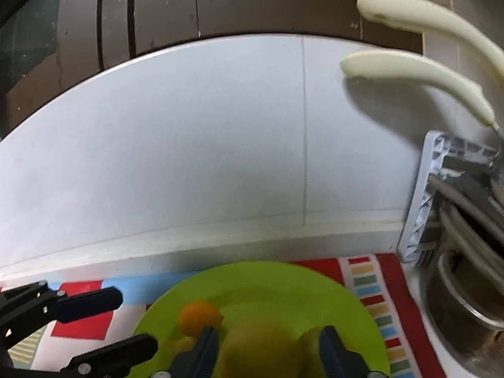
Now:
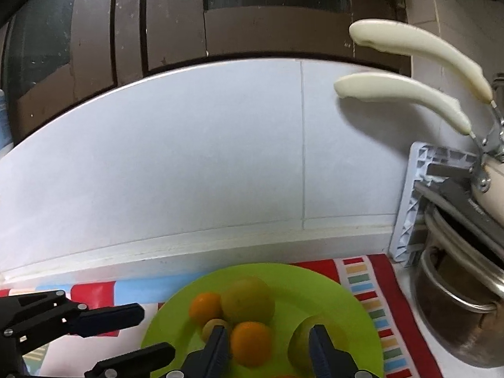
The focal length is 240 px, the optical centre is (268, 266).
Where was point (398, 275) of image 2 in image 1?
[408, 277]
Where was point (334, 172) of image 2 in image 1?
[340, 162]
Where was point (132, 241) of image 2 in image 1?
[120, 236]
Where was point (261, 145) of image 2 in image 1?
[257, 130]
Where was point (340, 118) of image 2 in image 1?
[346, 101]
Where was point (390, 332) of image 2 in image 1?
[398, 342]
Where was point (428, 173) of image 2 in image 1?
[444, 166]
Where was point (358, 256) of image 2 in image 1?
[364, 255]
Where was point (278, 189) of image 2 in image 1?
[276, 180]
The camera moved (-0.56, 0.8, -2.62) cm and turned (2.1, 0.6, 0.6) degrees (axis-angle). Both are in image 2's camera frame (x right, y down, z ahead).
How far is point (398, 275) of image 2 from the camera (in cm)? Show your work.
In image 1: (408, 277)
Lens distortion: too large to triangulate
Depth by eye ~ 27.2 cm
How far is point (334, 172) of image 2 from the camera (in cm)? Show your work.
In image 1: (340, 162)
Lens distortion: too large to triangulate
Depth by eye ~ 24.9 cm
